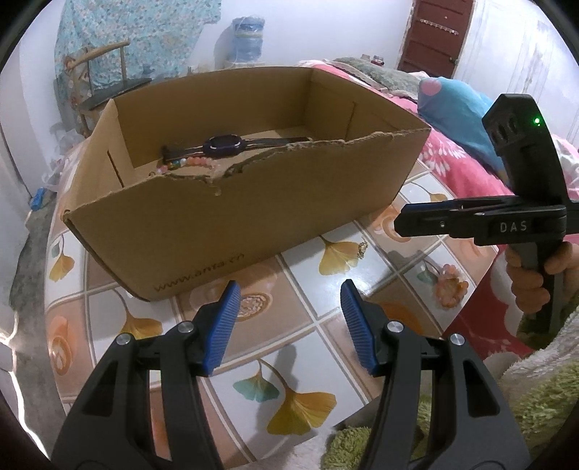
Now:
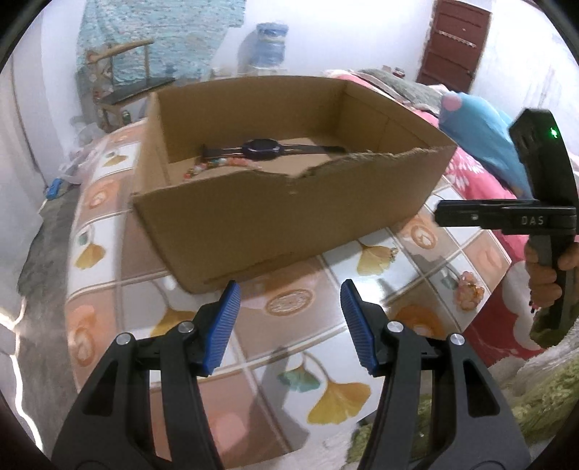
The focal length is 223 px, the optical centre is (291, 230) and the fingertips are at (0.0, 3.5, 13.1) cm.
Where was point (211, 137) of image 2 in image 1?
[174, 138]
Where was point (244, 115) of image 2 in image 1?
[204, 112]
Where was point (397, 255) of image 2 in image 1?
[366, 250]
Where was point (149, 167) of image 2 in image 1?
[94, 179]
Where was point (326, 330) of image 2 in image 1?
[284, 336]
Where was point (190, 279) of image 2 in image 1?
[142, 287]
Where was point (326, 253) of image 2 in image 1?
[285, 252]
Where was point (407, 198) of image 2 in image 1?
[377, 187]
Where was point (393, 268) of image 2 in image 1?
[361, 265]
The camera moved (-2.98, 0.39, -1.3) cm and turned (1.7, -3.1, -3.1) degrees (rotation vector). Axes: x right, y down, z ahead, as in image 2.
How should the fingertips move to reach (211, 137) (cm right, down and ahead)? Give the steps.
Match in image 1: (174, 138)
Lens distortion: too large to triangulate
Depth by eye ≈ 28.4 cm
Right of the camera ≈ -11.4 cm
Down from the camera ≈ -13.2 cm
From the fingertips = (right, down, depth) - fingertips = (-11.4, -13.2, 28.4) - (0.0, 3.5, 13.1) = (-11.4, -16.7, 15.3) cm
Would closing now pinch that exact spot? no
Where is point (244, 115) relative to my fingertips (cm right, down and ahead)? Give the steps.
Match in image 1: (204, 112)
Lens distortion: too large to triangulate
Depth by eye ≈ 28.3 cm
Right of the camera ≈ -6.8 cm
Down from the camera ≈ -16.5 cm
From the fingertips = (right, down, depth) - fingertips = (-6.8, -16.5, 28.3) - (0.0, 3.5, 13.1) = (-6.8, -20.0, 15.2) cm
Would closing now pinch that exact spot? no
